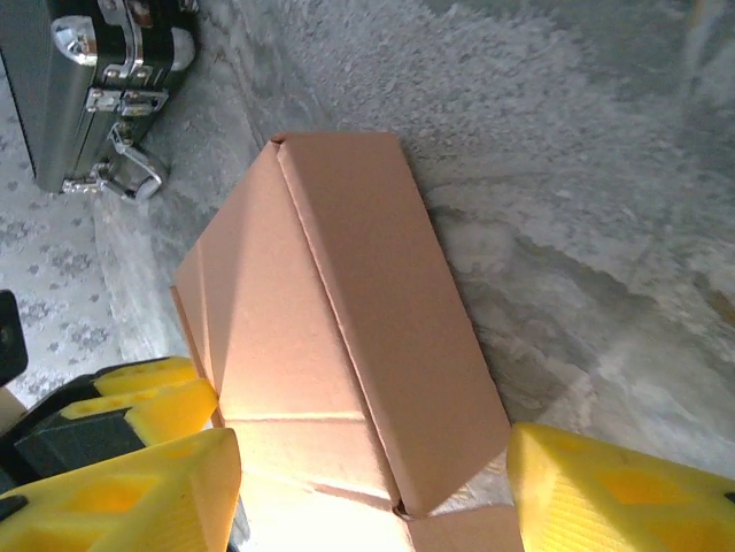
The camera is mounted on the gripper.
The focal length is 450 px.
If the black case seen at 95,66 were pushed sideways toward the image's nearest edge, would it go left or right? Answer: Left.
If you ran np.fliplr on the photo, which side would the black case seen at 95,66 appear on, right or left? Answer: Right.
